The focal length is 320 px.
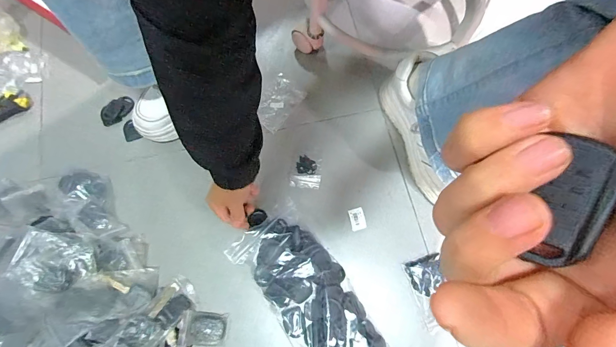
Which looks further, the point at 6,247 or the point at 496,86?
the point at 6,247

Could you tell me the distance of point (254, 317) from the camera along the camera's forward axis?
47.6cm

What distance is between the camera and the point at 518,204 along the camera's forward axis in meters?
0.080

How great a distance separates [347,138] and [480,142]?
466 mm

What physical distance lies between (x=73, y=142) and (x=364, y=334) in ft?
1.895

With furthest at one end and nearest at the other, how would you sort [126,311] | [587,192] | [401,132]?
1. [401,132]
2. [126,311]
3. [587,192]

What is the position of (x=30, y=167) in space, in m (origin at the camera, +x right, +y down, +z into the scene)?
(-0.461, -0.009, 0.530)

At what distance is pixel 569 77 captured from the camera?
98mm

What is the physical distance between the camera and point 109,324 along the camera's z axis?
0.439m

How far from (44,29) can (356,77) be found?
24.02 inches

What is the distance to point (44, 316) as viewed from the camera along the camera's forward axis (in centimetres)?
42.6

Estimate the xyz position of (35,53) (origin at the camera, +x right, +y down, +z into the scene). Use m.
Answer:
(-0.514, -0.226, 0.601)

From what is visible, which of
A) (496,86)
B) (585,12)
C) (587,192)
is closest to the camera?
(587,192)

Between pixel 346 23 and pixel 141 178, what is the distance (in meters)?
0.471

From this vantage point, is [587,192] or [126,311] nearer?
[587,192]

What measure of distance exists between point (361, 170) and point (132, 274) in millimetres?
388

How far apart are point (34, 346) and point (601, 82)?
0.620 meters

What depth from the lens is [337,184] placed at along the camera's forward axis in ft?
1.754

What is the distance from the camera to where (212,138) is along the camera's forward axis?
0.353 meters

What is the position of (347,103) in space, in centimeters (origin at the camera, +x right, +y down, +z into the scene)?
(7.2, -12.7, 57.6)

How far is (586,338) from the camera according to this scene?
7.7 cm

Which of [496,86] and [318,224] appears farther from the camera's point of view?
[318,224]

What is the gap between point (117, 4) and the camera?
351mm
